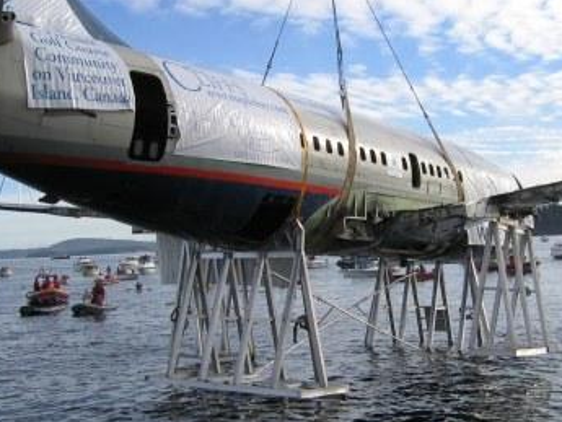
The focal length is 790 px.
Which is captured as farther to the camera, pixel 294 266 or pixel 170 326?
pixel 170 326

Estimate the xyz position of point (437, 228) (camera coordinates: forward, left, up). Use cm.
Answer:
(2368, -472, -54)

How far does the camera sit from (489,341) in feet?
82.7

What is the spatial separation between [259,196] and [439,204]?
7.83 metres

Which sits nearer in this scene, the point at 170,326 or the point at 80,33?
the point at 80,33

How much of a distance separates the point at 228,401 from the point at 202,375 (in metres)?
1.79

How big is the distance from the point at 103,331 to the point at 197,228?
29489 mm

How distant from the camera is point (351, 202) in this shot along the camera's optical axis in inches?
807

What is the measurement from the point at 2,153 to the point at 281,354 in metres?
8.12

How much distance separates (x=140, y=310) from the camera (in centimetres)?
6131

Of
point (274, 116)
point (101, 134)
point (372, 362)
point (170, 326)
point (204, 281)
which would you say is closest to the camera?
point (101, 134)

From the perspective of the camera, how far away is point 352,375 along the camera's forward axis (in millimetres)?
26243

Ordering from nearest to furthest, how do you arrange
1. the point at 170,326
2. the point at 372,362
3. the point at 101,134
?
the point at 101,134, the point at 372,362, the point at 170,326

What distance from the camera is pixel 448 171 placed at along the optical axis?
80.9ft

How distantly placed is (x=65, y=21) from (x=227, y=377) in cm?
1125

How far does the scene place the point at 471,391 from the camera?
21996 millimetres

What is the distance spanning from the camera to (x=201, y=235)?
19.0 meters

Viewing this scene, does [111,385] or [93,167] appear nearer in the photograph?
[93,167]

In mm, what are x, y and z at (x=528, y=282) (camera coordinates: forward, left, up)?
(71037, -22626, -6531)

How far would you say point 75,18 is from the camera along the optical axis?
15.9 metres

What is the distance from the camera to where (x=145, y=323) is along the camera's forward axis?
5039 centimetres

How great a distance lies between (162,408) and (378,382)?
274 inches

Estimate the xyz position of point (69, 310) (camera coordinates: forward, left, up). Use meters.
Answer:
(64.07, 16.87, -7.97)
